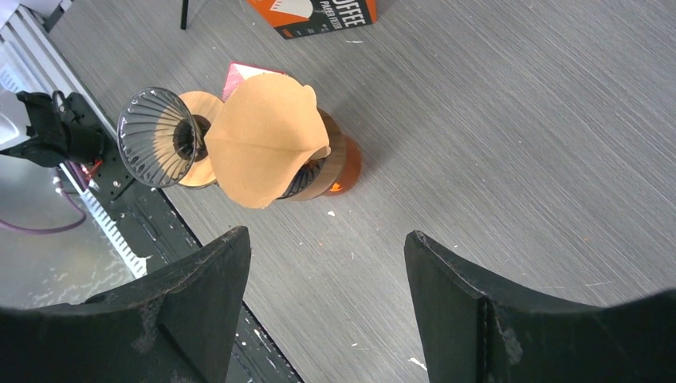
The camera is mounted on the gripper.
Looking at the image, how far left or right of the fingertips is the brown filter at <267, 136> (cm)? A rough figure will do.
left 5

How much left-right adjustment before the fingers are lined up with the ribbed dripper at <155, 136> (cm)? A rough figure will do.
left 21

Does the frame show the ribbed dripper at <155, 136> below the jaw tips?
no

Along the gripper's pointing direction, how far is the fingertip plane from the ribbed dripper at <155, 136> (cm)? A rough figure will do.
25

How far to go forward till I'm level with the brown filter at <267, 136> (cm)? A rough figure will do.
13

